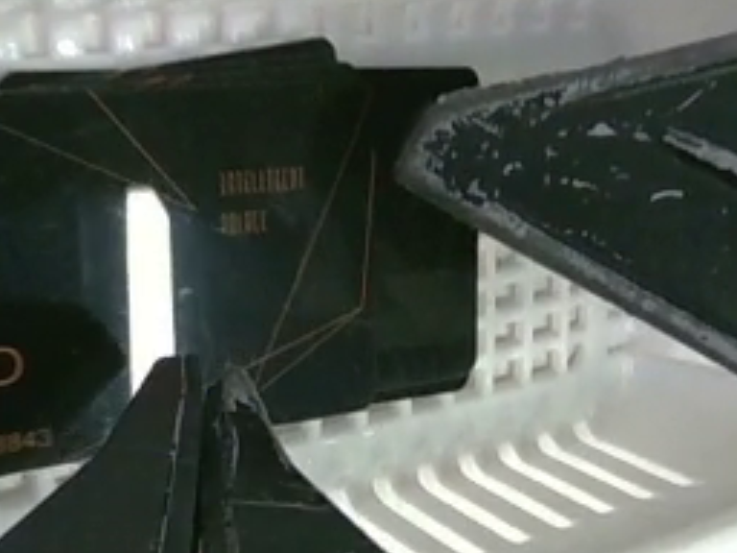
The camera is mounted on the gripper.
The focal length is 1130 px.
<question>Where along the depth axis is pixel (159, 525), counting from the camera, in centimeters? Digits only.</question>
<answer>9.0</answer>
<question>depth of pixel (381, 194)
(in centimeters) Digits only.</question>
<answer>18.7</answer>
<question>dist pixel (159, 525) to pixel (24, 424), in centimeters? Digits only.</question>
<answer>7.5</answer>
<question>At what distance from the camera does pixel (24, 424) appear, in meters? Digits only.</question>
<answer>0.158</answer>
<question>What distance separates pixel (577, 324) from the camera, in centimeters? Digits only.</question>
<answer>22.6</answer>
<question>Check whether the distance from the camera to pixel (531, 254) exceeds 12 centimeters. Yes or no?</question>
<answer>yes</answer>
